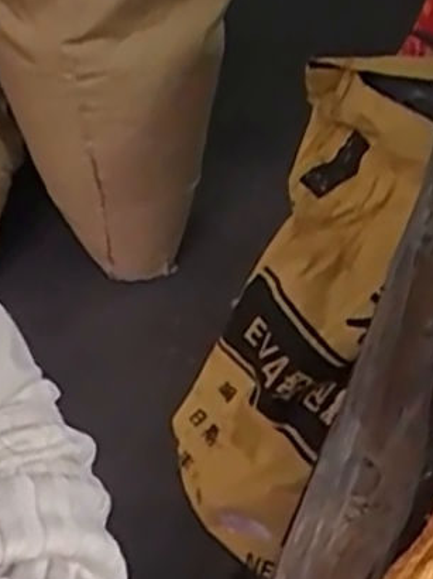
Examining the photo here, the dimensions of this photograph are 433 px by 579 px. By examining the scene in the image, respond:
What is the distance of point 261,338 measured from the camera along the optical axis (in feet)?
3.359

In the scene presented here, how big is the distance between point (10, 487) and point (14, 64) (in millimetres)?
1174

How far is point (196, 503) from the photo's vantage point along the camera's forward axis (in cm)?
109.4

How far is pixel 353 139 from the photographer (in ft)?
3.184

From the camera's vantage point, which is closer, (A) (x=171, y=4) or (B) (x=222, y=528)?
(B) (x=222, y=528)

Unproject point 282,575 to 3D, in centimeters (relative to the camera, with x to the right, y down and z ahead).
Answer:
(2.5, 10.7, 32.0)

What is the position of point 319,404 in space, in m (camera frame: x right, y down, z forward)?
(0.130, 0.144, 1.065)

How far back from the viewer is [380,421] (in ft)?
1.220

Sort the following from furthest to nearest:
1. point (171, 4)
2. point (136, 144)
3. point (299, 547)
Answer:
1. point (136, 144)
2. point (171, 4)
3. point (299, 547)

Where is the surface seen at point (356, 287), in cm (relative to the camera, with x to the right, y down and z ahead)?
(15.8, -0.2, 95.4)

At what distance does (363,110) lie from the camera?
36.87 inches

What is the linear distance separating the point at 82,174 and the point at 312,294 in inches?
23.09

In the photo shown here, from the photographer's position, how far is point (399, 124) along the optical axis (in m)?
0.890

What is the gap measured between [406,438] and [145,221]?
116.4cm

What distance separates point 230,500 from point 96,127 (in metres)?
0.635

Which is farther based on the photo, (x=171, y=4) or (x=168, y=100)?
(x=168, y=100)

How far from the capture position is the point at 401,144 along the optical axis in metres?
0.892

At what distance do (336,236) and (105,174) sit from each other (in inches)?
22.78

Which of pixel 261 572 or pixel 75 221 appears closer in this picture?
pixel 261 572

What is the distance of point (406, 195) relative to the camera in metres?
0.901

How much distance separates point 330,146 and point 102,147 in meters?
0.499

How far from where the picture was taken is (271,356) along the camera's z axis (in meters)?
1.021

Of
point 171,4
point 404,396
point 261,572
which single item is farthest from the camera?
point 171,4
